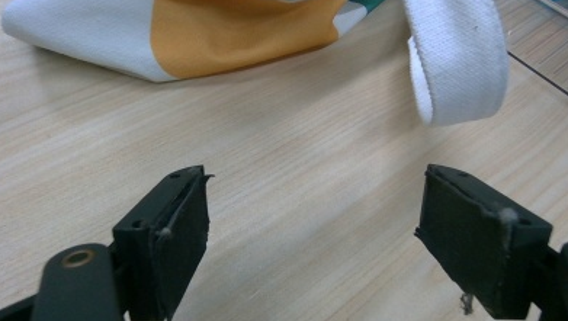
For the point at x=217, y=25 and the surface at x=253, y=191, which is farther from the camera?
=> the point at x=217, y=25
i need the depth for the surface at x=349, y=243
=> 13.0 cm
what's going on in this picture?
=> a gripper's two dark jaws are open over a pale wood-look surface, with a patterned fabric item and a white strap near the top.
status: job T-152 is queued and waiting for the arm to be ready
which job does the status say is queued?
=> the queued job is T-152.
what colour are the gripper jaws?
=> black
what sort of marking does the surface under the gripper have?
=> it has a light wood grain with fine streaks running across it.
